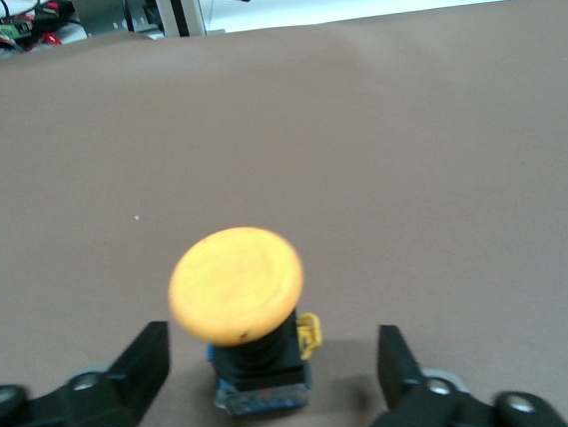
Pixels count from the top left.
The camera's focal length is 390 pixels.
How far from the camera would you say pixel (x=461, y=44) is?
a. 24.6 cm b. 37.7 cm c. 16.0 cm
b
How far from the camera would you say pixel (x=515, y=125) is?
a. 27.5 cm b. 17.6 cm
a
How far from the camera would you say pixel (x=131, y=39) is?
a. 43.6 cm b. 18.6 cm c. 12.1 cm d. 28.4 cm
a
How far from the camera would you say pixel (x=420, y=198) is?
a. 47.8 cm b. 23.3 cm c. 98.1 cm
b
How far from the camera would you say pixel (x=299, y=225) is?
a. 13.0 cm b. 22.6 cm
b
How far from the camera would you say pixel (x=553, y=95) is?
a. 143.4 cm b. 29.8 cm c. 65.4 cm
b
